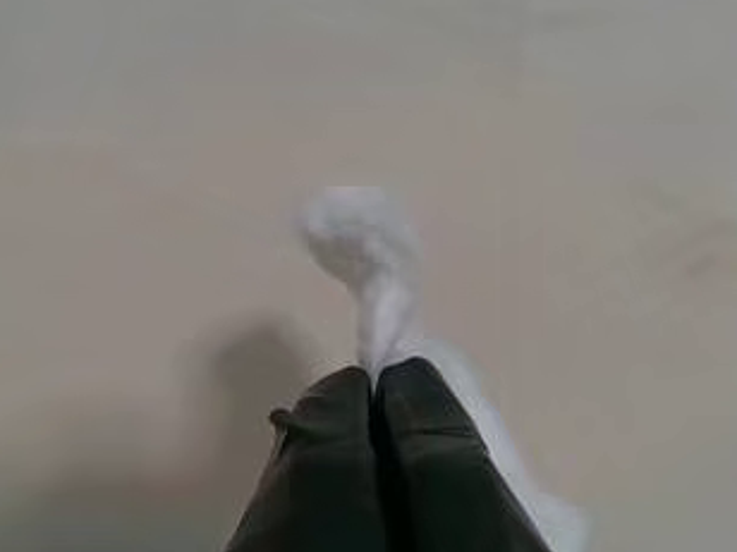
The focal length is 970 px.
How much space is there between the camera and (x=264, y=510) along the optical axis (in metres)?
0.075

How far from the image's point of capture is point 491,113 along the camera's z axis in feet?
0.953

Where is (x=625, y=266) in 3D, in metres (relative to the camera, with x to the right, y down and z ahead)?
(0.068, -0.003, 0.265)

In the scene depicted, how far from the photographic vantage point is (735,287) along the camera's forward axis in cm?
26.4

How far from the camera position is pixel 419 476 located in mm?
76

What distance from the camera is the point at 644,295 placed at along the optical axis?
0.858 ft

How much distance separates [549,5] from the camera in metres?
0.310

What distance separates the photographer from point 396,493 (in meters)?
0.078

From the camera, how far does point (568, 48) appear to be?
30.2 cm

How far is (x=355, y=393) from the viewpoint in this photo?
0.091 meters
